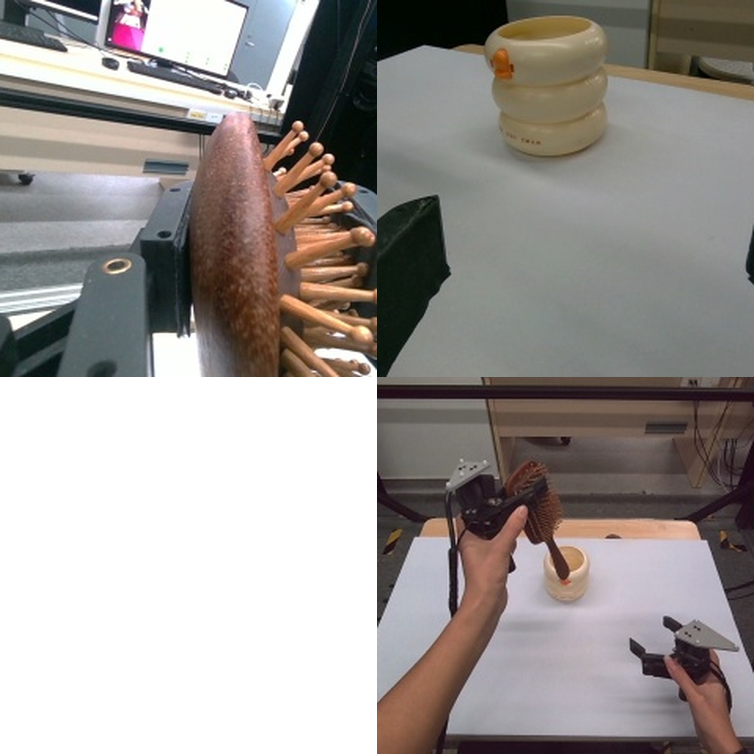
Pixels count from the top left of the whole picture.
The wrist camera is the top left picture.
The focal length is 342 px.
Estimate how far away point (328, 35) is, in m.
1.245
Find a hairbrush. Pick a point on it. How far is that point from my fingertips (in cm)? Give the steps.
Where the fingertips would meet: at (259, 211), depth ≈ 11.4 cm
Hairbrush: at (237, 259), depth ≈ 7.0 cm
Forward = object depth - fingertip depth = 7.0 - 11.4 = -4.4 cm
Right of the fingertips ≈ -0.8 cm
Down from the fingertips ≈ 0.7 cm
Distance = sqrt(forward^2 + right^2 + down^2) = sqrt((-4.4)^2 + (-0.8)^2 + 0.7^2) = 4.5 cm
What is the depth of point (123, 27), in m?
1.484
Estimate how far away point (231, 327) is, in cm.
6.7
